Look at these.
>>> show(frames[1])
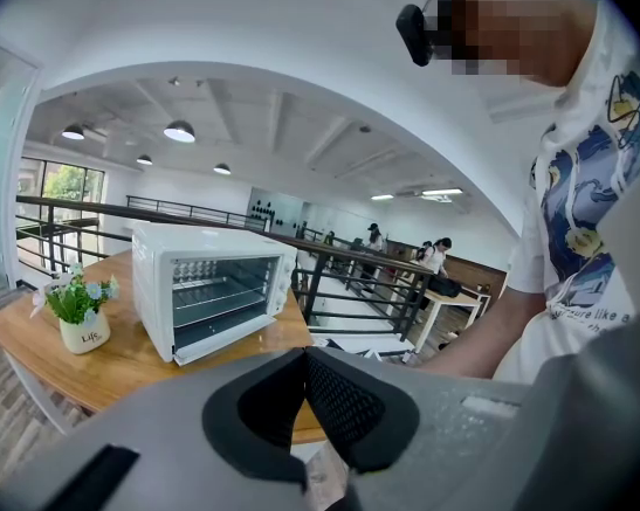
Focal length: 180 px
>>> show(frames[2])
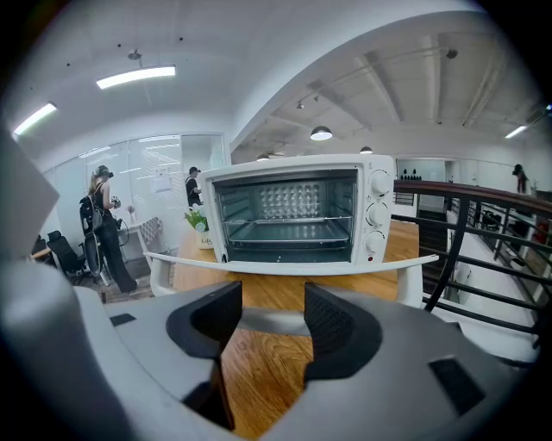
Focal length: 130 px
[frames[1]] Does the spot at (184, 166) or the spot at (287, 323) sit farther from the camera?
the spot at (184, 166)
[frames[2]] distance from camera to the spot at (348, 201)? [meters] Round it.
0.3 metres
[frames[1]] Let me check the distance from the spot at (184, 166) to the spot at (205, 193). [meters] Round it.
1.2 metres
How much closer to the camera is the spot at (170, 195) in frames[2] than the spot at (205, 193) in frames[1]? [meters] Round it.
3.0 metres
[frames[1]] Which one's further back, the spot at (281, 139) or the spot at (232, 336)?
the spot at (281, 139)
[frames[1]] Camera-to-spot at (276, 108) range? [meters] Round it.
3.3 metres
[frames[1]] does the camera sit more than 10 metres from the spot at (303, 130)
nope
